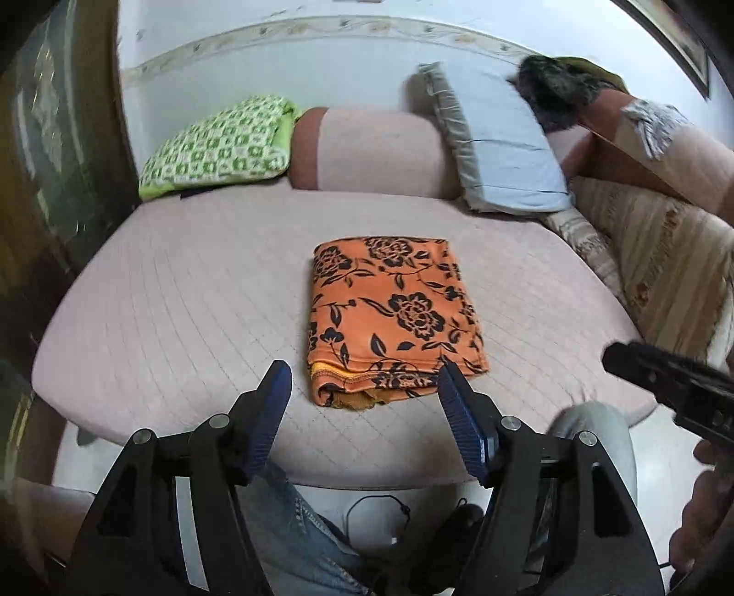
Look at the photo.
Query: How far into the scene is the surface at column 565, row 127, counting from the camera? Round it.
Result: About 66 centimeters
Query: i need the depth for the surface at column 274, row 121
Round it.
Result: About 69 centimeters
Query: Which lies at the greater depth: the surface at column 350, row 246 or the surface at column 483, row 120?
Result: The surface at column 483, row 120
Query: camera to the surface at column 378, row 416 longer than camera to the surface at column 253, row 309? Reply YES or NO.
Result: NO
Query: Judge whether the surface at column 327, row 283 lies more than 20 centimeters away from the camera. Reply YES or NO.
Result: YES
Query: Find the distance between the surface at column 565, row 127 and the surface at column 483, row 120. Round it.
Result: About 39 centimeters
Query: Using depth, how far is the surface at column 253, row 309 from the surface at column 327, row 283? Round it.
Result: About 13 centimeters
